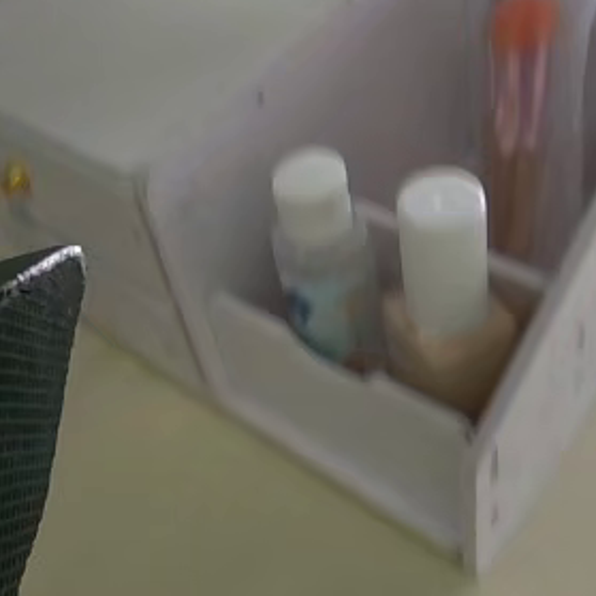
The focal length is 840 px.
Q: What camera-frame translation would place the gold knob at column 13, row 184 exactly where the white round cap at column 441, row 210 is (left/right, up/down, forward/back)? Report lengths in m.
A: Right by 0.143 m, down by 0.009 m, back by 0.087 m.
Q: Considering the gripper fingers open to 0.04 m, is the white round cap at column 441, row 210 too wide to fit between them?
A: Nope.
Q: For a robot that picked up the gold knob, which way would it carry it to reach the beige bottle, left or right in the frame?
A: Right.
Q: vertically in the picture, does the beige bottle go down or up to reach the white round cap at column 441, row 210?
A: Up.
